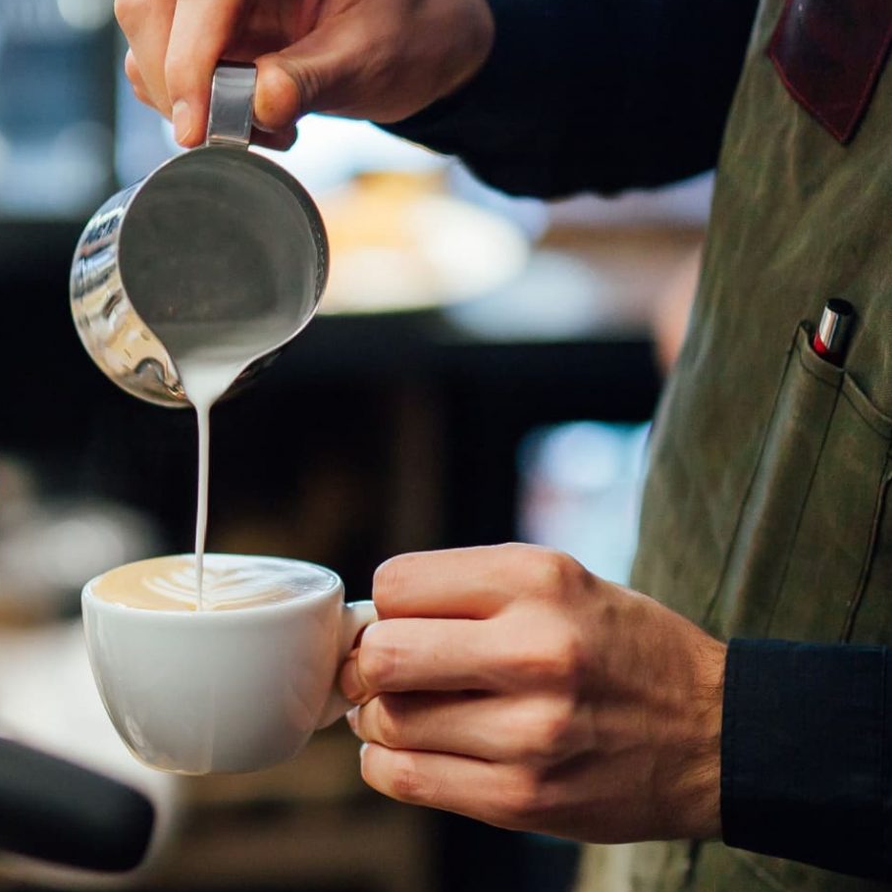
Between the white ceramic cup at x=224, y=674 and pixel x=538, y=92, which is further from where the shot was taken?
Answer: pixel x=538, y=92
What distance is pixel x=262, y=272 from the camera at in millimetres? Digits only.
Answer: 953
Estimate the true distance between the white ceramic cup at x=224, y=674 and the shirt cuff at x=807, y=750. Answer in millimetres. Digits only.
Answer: 212
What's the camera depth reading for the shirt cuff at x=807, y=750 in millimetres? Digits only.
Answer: 868
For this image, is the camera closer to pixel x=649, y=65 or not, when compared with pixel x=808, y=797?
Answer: No.
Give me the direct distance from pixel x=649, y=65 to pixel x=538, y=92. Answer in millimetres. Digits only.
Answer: 84
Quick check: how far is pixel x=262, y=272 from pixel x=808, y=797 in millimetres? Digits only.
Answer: 287
